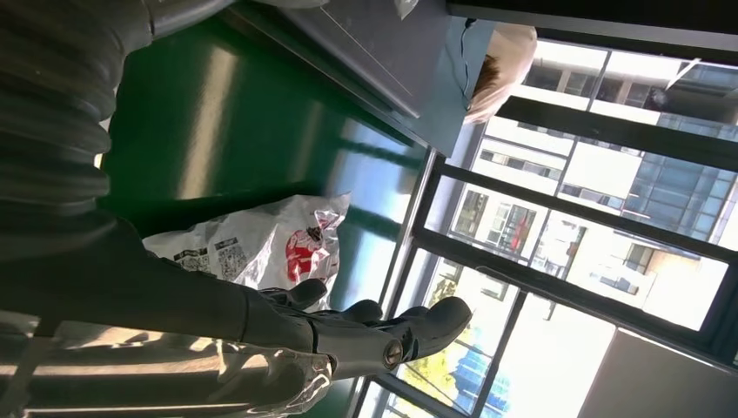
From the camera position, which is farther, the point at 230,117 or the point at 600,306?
the point at 600,306

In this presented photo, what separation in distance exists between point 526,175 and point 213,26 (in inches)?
135.16

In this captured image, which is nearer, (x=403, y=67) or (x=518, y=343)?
(x=403, y=67)

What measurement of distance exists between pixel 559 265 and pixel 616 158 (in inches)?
39.76

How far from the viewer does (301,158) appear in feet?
1.618

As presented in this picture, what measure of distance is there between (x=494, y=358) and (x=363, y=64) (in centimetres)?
346.2

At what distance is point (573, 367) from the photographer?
9.996ft

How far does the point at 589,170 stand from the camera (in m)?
3.174

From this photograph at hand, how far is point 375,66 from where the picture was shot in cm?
40.1

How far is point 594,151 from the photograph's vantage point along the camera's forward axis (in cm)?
316.2

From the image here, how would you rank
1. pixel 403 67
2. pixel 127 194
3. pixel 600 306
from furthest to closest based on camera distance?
pixel 600 306 > pixel 403 67 > pixel 127 194

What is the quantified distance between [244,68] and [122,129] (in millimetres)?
127

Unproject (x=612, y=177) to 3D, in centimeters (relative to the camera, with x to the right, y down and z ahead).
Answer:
(204.7, -30.6, 310.8)

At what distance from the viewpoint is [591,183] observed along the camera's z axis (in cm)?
316.5

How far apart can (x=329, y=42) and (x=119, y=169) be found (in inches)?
7.90

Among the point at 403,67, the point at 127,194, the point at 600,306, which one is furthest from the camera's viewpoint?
the point at 600,306

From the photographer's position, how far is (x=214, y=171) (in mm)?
377

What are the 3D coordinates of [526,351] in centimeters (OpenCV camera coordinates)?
(137.5, 118.6, 321.2)

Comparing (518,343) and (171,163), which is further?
(518,343)

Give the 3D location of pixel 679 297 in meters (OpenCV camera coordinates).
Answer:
(2.359, 0.632, 2.805)

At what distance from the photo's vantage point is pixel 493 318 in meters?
3.340

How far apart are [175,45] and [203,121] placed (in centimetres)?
6.9

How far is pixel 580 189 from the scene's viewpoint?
3197mm
